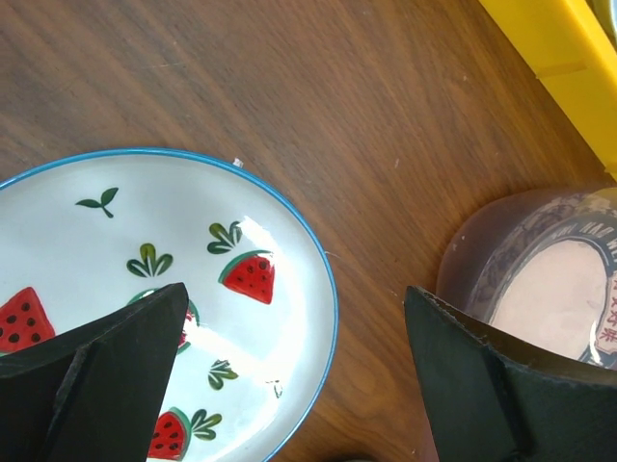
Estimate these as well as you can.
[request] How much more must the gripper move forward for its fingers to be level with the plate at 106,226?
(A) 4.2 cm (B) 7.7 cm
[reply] A
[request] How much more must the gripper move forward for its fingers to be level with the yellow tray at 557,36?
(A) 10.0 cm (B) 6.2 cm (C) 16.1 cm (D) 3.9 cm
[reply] C
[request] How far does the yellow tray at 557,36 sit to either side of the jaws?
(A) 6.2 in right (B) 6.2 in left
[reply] A
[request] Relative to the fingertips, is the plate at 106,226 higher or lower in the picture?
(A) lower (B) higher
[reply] B
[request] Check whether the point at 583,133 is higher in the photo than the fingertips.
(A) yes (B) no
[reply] A
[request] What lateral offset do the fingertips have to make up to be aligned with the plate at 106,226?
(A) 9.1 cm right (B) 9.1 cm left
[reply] B
